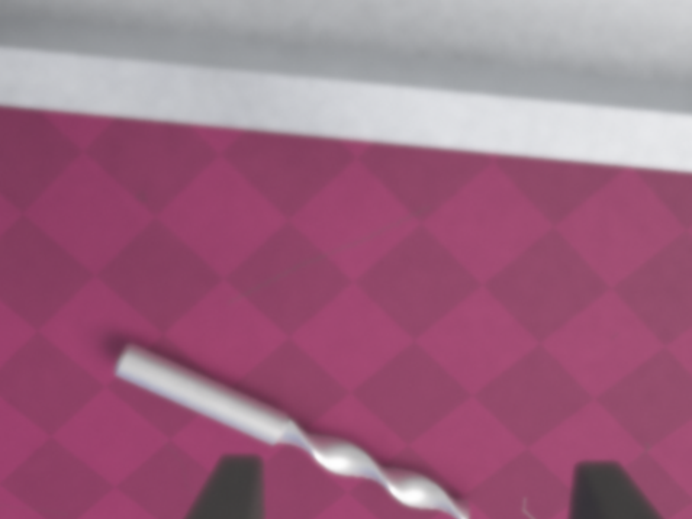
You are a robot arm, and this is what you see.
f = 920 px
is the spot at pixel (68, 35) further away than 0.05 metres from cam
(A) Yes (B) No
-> (A)
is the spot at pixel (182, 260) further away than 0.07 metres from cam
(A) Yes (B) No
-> (A)
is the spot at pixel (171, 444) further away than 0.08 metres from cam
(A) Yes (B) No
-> (A)
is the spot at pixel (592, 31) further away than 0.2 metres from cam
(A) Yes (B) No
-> (B)
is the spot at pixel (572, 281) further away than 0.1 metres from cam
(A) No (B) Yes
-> (B)
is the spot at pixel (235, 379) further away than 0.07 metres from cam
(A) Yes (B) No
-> (A)
